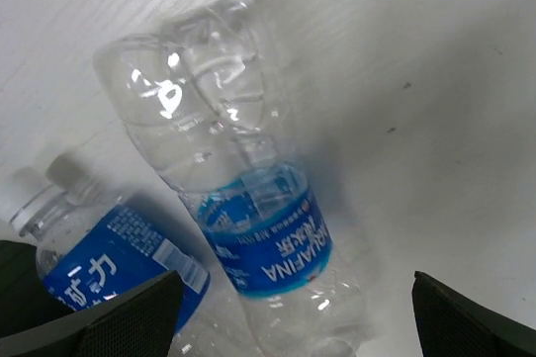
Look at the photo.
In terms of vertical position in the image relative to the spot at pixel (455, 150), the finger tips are further down.
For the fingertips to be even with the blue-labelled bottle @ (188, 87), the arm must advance 3.7 in.
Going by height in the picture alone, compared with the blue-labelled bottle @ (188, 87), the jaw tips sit lower.
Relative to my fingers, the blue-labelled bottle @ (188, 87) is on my left.
